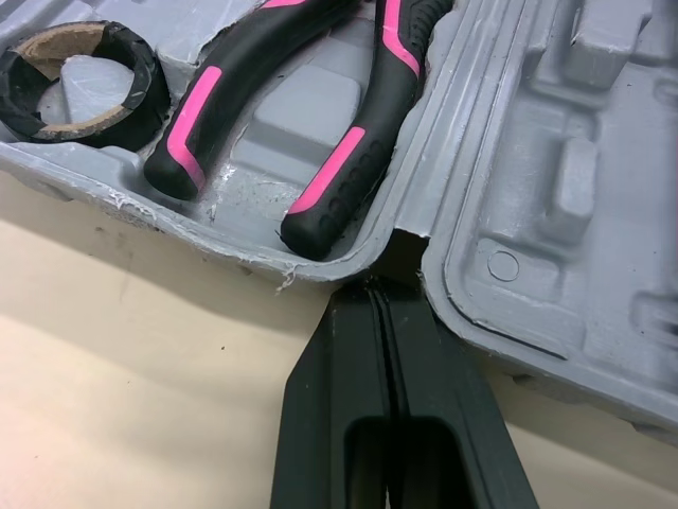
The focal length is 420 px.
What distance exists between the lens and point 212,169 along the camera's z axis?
0.103 meters

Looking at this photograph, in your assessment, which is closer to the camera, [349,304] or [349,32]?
[349,304]

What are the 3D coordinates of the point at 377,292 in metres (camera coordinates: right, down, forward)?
(0.007, 0.007, 0.077)

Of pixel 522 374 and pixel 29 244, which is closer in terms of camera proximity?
pixel 522 374

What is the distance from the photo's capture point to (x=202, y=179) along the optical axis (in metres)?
0.101

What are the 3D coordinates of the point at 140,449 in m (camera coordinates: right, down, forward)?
(-0.044, 0.043, 0.091)

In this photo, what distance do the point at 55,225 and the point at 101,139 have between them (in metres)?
0.028

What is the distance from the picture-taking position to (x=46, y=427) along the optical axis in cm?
9.4

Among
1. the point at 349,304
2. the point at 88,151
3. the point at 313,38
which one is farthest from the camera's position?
the point at 313,38

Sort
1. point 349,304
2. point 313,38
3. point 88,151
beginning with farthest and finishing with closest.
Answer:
point 313,38 > point 88,151 > point 349,304

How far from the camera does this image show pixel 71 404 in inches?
3.76

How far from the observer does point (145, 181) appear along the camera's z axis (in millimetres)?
100

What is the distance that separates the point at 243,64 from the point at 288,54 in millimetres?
16

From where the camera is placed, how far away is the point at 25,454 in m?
0.091

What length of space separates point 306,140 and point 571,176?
64 mm

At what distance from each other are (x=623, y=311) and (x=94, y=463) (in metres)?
0.120

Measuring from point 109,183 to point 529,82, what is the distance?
111 mm

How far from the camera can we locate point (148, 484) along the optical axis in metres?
0.088

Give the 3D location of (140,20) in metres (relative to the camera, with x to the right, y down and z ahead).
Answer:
(-0.054, -0.064, 0.113)

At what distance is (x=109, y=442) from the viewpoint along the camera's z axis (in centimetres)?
9.2

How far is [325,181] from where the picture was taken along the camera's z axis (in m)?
0.092

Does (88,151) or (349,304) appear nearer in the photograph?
(349,304)

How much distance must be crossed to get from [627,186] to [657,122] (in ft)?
0.084
